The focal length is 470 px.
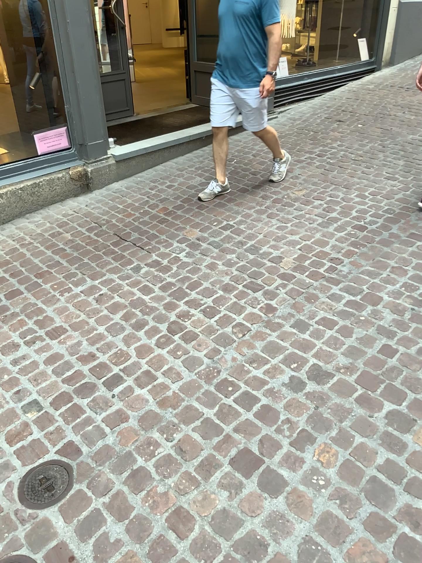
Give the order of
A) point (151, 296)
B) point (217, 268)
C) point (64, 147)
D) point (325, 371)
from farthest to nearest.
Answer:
point (64, 147)
point (217, 268)
point (151, 296)
point (325, 371)

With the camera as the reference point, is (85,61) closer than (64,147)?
Yes

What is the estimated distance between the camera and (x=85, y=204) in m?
3.73

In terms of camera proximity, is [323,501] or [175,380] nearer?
[323,501]

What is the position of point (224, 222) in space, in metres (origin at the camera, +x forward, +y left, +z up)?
(3.35, -0.10, 0.38)

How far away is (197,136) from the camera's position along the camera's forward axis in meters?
4.72

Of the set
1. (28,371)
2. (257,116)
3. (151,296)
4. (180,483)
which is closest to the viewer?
(180,483)

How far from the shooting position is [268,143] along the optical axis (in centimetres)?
375

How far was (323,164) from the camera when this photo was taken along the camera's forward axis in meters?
4.11

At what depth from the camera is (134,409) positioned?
1988 mm

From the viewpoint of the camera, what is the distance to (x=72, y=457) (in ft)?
5.92

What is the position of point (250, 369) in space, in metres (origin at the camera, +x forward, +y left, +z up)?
(2.13, -0.18, -0.43)

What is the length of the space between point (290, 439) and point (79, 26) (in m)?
3.18

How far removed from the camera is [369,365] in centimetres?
209

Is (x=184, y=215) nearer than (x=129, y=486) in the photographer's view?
No

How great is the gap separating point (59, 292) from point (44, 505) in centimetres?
134

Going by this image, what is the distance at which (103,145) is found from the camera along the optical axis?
13.1ft

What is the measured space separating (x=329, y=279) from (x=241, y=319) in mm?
605

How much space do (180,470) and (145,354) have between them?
69 cm

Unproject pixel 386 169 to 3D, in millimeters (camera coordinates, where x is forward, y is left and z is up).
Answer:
(3918, -1483, 889)

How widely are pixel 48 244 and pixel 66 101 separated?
1.20m

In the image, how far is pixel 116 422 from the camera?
1.93m

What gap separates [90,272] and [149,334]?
2.43 ft
